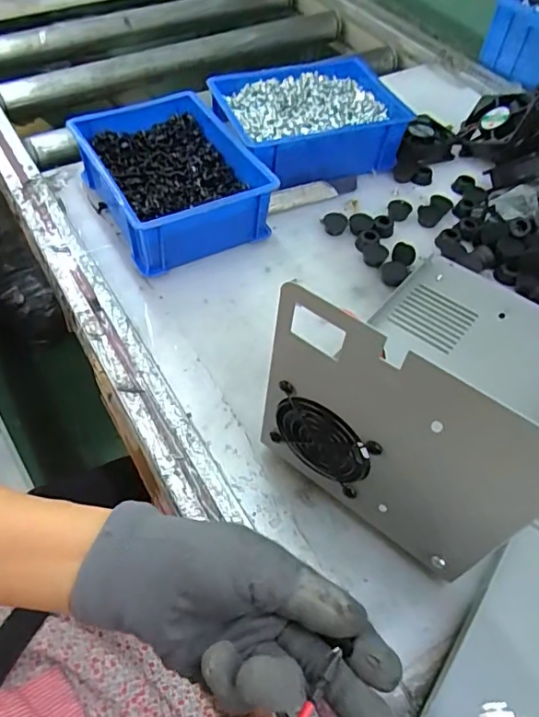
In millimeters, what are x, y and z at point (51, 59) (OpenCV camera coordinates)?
(-357, -487, 850)

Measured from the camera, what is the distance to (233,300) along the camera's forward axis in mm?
487

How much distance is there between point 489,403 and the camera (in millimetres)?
226

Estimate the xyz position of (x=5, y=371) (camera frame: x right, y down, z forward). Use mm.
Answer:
(-656, 33, 1259)

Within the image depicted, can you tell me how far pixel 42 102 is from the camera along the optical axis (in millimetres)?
756

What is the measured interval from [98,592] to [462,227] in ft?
1.586

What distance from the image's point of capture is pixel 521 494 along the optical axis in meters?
0.246

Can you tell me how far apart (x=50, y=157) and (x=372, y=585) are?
62.0 cm

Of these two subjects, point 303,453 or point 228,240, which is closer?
point 303,453

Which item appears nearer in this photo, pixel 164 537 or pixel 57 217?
pixel 164 537

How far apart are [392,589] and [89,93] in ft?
2.560

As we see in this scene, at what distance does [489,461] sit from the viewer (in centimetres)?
24.6

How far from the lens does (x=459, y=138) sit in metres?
0.632

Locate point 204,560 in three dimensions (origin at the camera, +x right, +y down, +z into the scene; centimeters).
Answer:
(-3.2, 9.7, 24.7)

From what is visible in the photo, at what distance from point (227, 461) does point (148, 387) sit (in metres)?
0.091

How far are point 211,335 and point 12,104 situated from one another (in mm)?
551

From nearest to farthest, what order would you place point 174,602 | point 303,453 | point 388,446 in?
point 174,602
point 388,446
point 303,453

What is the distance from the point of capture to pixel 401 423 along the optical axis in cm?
26.7

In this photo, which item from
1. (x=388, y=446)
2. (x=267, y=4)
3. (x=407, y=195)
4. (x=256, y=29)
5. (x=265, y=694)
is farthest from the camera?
(x=267, y=4)

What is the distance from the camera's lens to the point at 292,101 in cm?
61.4

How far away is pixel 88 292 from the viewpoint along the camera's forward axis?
0.475 meters

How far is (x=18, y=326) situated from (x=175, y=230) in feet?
3.216

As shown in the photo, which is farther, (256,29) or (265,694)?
(256,29)
